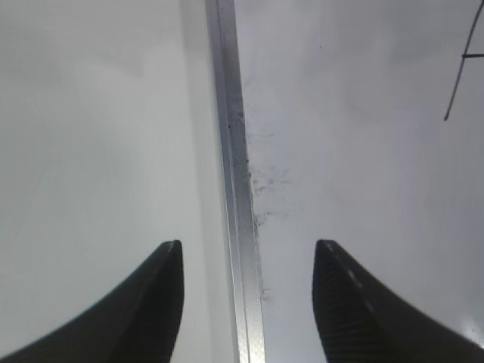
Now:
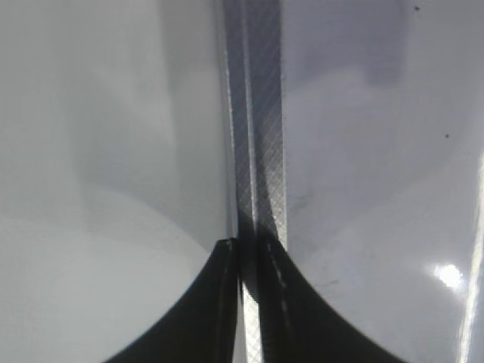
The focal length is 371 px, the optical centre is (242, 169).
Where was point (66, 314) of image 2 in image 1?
[123, 151]
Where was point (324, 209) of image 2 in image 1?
[261, 92]
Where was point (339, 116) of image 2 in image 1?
[265, 42]
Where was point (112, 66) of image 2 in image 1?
[155, 18]
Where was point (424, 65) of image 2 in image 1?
[306, 18]
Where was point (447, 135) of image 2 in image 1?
[325, 55]
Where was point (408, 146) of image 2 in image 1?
[304, 59]
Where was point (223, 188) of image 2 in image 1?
[208, 81]
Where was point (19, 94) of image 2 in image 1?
[113, 29]
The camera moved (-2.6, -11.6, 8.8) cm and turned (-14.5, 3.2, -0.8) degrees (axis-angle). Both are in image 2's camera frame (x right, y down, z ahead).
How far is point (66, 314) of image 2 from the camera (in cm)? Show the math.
Match in image 1: (123, 151)
Lens distortion: small
Corrected for the turn = (123, 151) rotated by (14.5, -3.2, 0.8) degrees = (94, 50)
Shift in y = 50 − 314 = -264 px
Pixels from centre = 50 − 169 = -119 px
Depth = (focal length × move down − pixels from centre × move ahead) / shift = (371 × (-11.6) − (-119) × 8.8) / (-264) = (-4303.6 − (-1047.2)) / (-264) = -3256.4 / (-264) = 12.3 cm
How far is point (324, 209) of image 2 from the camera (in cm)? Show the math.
Match in image 1: (261, 92)
Lens distortion: small
Corrected for the turn = (261, 92) rotated by (14.5, -3.2, 0.8) degrees = (243, -13)
Shift in y = -13 − 209 = -222 px
Pixels from centre = -13 − 169 = -182 px
Depth = (focal length × move down − pixels from centre × move ahead) / shift = (371 × (-11.6) − (-182) × 8.8) / (-222) = (-4303.6 − (-1601.6)) / (-222) = -2702 / (-222) = 12.2 cm
